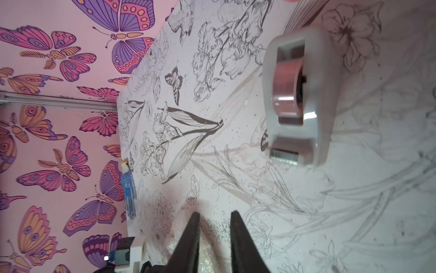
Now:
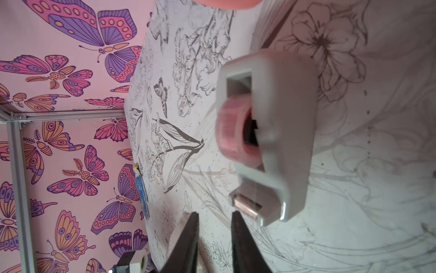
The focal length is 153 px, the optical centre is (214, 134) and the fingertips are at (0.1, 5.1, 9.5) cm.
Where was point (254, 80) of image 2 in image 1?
[307, 45]
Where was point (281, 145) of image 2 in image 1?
[322, 94]
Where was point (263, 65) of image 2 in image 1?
[315, 34]
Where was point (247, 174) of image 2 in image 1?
[282, 133]
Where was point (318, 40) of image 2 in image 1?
[343, 30]
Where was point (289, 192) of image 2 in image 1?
[320, 140]
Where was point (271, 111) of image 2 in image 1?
[320, 67]
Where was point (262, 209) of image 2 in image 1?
[299, 154]
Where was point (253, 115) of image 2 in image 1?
[304, 72]
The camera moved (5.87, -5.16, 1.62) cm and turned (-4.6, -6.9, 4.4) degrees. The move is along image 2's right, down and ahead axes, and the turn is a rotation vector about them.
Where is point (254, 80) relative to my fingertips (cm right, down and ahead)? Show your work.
In image 1: (307, 45)
Lens distortion: small
With the camera's turn undone = (307, 45) rotated by (4.6, 6.9, -4.4) degrees = (332, 10)
Parallax in x = 332 - 254 = 78 px
Pixels from centre = 332 - 214 = 118 px
Depth = (focal length * move right - pixels from centre * move ahead) / parallax = (153 * 5.87 - 118 * 1.62) / 78 = (898.11 - 191.16) / 78 = 706.95 / 78 = 9.1 cm
Right of the camera ~ 2.4 cm
Down from the camera ~ -3.0 cm
From the fingertips = (right, down, depth) - fingertips = (2.4, -3.0, 9.1) - (0.1, 5.1, 9.5) = (2.3, -8.1, -0.4) cm
Is that point where the fingertips would close? no
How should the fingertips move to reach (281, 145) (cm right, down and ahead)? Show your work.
In image 1: (322, 94)
Lens distortion: small
With the camera's turn undone = (322, 94) rotated by (4.6, 6.9, -4.4) degrees = (352, 66)
Parallax in y = 66 - 145 = -79 px
Pixels from centre = 66 - 134 = -68 px
Depth = (focal length * move down - pixels from centre * move ahead) / parallax = (153 * (-5.16) - (-68) * 1.62) / (-79) = (-789.48 - (-110.16)) / (-79) = -679.32 / (-79) = 8.6 cm
Right of the camera = (x - centre x) * depth / focal length = (281 - 214) * 8.6 / 153 = 3.8 cm
Down from the camera = (y - centre y) * depth / focal length = (145 - 134) * 8.6 / 153 = 0.6 cm
From the fingertips = (right, down, depth) - fingertips = (3.8, 0.6, 8.6) - (0.1, 5.1, 9.5) = (3.7, -4.5, -0.9) cm
Is that point where the fingertips would close? no
